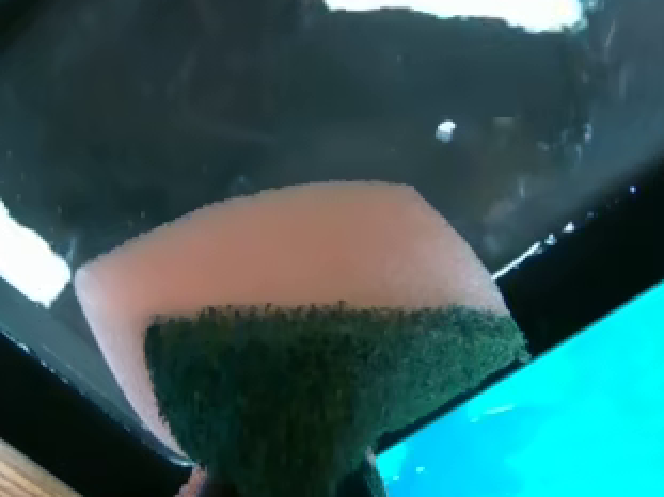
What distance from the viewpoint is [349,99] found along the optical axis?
22.1cm

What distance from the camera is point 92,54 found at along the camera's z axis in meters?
0.202

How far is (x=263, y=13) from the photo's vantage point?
0.669ft

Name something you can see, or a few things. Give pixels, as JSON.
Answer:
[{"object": "pink-and-green sponge", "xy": [308, 323]}]

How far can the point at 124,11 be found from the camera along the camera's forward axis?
197 mm

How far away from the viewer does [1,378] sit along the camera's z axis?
9.18 inches

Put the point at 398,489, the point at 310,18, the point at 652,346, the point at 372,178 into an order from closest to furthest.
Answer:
1. the point at 310,18
2. the point at 372,178
3. the point at 652,346
4. the point at 398,489

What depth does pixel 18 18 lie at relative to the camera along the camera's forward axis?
0.189m

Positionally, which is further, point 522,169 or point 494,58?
point 522,169

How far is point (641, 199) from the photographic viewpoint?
248 mm

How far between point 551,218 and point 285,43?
11.4 cm

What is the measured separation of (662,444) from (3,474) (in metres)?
0.288

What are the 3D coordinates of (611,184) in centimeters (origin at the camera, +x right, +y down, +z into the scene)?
(9.7, -2.3, 24.9)

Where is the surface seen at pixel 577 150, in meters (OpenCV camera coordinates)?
(0.083, -0.033, 0.241)

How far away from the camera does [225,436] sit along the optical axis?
72 mm

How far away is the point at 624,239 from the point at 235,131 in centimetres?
13.6

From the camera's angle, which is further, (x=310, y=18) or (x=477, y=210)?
(x=477, y=210)

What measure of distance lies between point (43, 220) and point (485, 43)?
15.4cm
